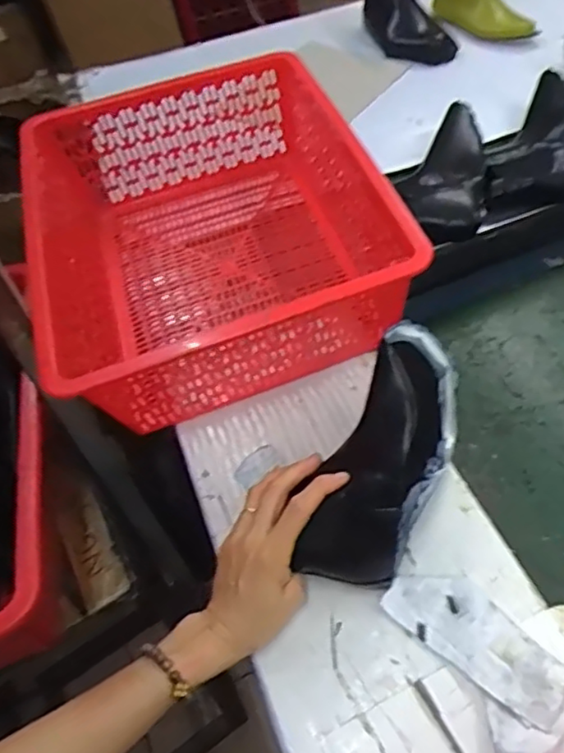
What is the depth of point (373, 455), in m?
0.508
